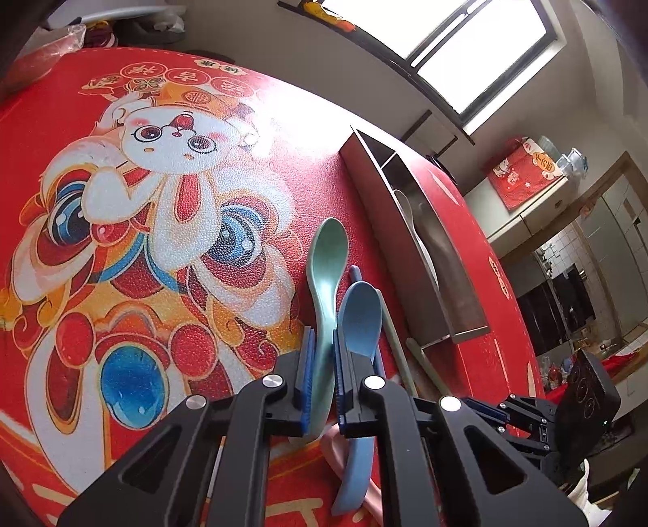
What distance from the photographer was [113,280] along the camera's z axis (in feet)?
0.313

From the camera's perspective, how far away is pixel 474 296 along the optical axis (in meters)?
0.226

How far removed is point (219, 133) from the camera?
0.200 meters

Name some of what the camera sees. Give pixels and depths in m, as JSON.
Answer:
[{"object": "green spoon", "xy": [328, 251], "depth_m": 0.172}, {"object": "blue spoon", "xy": [359, 316], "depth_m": 0.155}]

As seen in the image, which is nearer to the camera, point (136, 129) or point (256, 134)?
point (136, 129)

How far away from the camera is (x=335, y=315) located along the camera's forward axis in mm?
143

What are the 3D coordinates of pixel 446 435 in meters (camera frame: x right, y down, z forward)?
(0.035, 0.047, 0.053)

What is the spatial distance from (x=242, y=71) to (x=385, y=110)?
1109mm

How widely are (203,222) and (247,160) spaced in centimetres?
8.6

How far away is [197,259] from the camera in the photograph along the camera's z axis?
0.131 meters

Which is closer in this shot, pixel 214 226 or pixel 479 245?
pixel 214 226

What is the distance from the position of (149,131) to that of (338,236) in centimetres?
19.0

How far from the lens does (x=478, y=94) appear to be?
1.192 metres

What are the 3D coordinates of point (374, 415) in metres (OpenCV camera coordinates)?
(0.017, 0.046, 0.068)

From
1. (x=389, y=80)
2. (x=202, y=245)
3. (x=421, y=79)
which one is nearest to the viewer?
(x=202, y=245)

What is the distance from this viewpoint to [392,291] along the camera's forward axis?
0.699 ft

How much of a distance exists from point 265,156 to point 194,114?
9.6cm

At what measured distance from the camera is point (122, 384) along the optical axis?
0.249 ft
